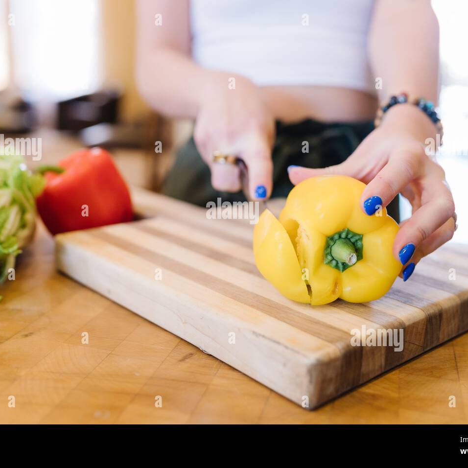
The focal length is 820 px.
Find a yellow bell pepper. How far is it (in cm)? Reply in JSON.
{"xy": [327, 245], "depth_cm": 52.9}
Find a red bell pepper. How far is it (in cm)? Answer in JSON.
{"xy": [84, 192], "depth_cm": 73.1}
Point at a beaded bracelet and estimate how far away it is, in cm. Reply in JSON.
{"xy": [416, 103], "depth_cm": 66.4}
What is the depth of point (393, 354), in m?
0.516
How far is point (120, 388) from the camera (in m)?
0.493
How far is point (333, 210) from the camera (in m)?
0.520
